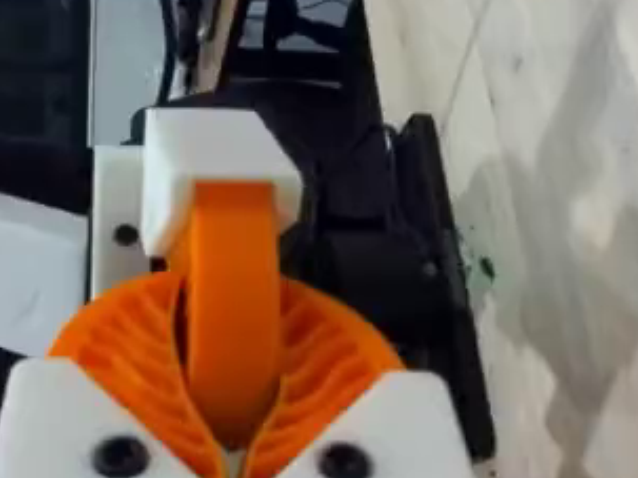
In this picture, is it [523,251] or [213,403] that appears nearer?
[213,403]

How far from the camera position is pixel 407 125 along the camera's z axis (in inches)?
18.51

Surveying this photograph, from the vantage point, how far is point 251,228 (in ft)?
0.558

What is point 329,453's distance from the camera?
0.475 ft

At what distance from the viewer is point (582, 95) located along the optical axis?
33.2 cm

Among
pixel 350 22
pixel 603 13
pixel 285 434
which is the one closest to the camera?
pixel 285 434

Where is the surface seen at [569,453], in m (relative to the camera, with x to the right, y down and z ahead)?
(0.103, 0.090, 0.335)

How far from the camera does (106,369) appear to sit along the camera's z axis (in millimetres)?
159

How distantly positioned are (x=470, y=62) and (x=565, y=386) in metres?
0.180

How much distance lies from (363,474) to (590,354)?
0.206 metres

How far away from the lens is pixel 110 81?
2568 millimetres

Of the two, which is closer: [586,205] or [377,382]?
[377,382]

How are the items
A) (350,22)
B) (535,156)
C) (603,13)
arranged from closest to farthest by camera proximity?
(603,13) < (535,156) < (350,22)

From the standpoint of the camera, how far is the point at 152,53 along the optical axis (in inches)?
103.14

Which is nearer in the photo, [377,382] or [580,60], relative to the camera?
[377,382]

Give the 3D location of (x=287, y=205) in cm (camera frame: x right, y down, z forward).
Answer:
(-0.8, -0.8, 17.8)

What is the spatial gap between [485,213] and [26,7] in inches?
103.64

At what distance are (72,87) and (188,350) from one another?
8.685 ft

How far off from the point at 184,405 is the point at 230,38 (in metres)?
1.730

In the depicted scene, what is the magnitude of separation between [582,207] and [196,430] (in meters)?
0.228

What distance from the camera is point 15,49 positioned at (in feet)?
8.538

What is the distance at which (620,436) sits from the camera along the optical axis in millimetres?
305

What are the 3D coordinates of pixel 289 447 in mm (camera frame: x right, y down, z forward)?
(-6, 41, 150)
